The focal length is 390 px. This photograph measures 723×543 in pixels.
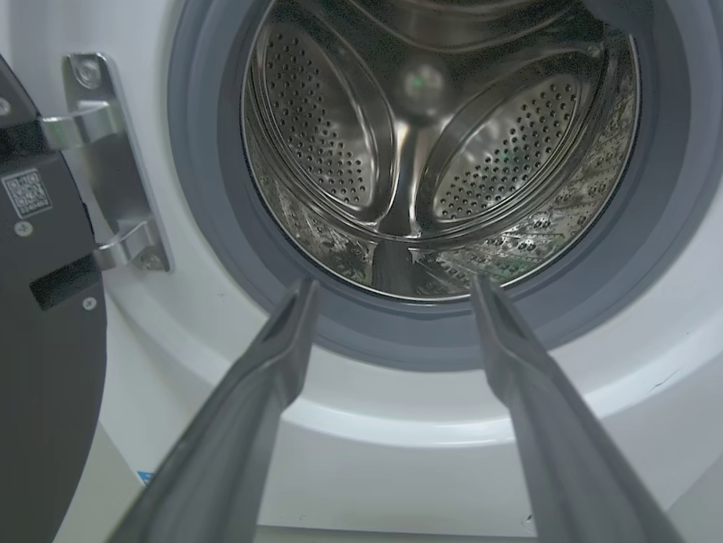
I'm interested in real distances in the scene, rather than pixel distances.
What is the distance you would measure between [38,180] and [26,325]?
0.077m

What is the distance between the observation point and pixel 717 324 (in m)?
0.261

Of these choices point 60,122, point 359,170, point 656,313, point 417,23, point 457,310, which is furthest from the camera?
point 359,170

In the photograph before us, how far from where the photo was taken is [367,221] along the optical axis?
70.4cm

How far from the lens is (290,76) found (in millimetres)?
579

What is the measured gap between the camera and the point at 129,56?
0.222 meters

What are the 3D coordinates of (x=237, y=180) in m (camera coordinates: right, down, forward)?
(-0.088, -0.065, 0.286)

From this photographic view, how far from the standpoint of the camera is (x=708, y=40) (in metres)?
0.173

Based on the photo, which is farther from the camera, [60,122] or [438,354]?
[438,354]

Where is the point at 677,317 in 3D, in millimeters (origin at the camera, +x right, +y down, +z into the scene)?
(244, 36, 273)

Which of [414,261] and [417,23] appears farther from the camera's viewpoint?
[414,261]

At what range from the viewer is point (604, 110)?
53.1cm

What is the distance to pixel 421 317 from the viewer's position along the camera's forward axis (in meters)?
0.364

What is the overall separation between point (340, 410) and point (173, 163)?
0.822 ft

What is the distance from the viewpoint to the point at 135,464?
0.441 metres

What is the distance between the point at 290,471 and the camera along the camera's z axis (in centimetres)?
41.4

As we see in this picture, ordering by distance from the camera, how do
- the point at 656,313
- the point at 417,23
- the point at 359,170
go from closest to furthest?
the point at 656,313 < the point at 417,23 < the point at 359,170

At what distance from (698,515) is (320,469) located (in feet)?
1.801

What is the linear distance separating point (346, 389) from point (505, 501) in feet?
0.767

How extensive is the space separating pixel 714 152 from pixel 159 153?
33.6cm

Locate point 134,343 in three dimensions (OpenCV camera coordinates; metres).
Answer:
(-0.178, 0.057, 0.323)

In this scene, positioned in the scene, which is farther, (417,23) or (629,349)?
(417,23)

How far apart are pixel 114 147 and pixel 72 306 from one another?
0.098 m
